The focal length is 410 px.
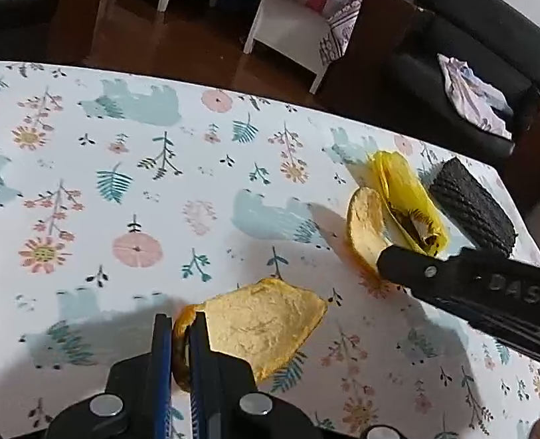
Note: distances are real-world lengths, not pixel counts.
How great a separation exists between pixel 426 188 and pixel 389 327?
177mm

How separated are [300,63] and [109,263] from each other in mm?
1637

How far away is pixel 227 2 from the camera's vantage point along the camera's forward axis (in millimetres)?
2095

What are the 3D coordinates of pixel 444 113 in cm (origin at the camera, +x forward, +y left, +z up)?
(129.2, -61.5, 35.3)

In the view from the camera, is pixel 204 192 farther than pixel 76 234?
Yes

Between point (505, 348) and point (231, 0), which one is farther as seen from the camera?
point (231, 0)

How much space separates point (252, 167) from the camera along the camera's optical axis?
266 millimetres

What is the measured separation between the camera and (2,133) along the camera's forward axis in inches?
7.45

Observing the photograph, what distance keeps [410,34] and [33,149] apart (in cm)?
148.5

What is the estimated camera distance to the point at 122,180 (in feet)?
0.695

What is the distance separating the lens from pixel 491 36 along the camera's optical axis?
1.532 meters

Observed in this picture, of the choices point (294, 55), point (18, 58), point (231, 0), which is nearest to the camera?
point (18, 58)

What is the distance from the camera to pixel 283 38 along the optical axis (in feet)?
5.358

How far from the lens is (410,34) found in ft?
4.415

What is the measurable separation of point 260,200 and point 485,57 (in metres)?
1.783

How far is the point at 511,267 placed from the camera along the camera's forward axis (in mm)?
132

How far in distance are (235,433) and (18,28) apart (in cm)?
117.7

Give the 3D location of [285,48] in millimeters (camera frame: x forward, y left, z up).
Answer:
(1657, -90, 729)

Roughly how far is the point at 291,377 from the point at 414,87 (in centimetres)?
137.2

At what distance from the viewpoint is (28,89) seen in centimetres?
22.2

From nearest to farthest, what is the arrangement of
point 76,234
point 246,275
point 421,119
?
point 76,234
point 246,275
point 421,119

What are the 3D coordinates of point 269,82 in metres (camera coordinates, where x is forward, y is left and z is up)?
(1.611, -0.012, 0.557)

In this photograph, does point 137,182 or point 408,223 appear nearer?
point 137,182
